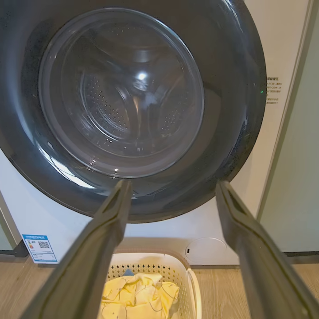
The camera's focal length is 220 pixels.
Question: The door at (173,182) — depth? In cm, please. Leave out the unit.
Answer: 43.8

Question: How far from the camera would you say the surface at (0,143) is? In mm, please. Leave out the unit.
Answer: 413

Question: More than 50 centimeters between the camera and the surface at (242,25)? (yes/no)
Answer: no

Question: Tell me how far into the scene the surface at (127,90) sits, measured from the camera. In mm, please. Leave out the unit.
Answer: 394

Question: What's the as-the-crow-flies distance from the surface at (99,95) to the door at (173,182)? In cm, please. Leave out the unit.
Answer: 21.9

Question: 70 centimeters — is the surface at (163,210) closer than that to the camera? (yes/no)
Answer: yes

